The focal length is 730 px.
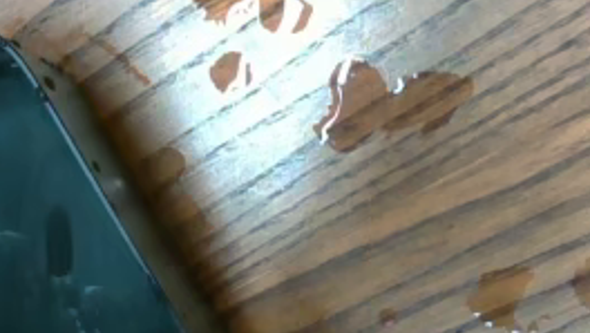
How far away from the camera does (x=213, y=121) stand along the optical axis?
0.168m

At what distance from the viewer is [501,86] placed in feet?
0.528

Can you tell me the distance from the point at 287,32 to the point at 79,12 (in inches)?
1.88

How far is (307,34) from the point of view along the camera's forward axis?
164 millimetres

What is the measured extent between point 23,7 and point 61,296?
0.068 meters

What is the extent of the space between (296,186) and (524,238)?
0.053 metres

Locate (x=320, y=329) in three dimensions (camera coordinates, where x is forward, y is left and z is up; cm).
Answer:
(16.9, -0.6, -3.9)

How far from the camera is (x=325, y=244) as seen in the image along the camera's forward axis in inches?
6.58

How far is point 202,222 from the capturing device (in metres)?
0.170

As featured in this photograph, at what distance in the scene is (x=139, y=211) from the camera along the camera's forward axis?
0.536 feet

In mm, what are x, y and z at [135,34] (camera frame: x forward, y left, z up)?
(168, 36, 30)

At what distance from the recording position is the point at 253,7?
0.165m

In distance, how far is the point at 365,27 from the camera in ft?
0.534

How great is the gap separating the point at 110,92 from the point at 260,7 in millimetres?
40

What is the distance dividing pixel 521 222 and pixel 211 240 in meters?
0.071

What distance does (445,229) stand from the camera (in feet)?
0.539

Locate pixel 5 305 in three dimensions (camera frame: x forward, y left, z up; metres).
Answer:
(0.173, 0.070, -0.034)
